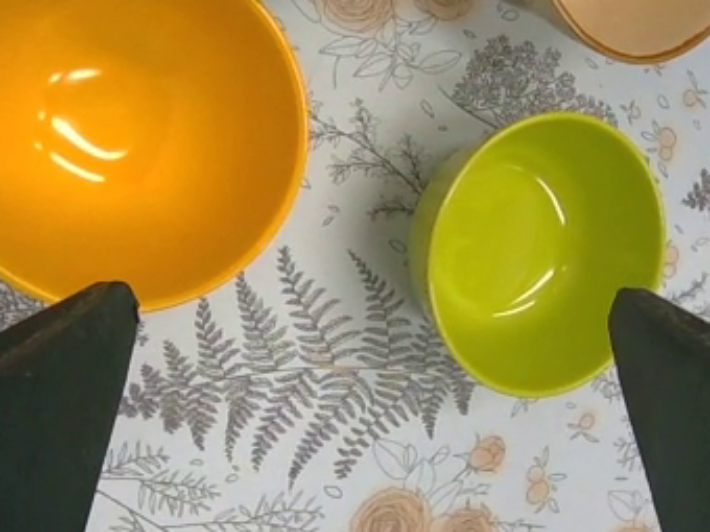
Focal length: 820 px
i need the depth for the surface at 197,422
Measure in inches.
12.9 inches

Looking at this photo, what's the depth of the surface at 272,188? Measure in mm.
264 millimeters

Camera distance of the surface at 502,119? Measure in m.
0.355 meters

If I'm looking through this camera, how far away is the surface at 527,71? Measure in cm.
35.6 centimeters

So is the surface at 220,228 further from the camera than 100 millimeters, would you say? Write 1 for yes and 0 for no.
1

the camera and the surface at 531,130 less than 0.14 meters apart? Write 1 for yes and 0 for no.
0

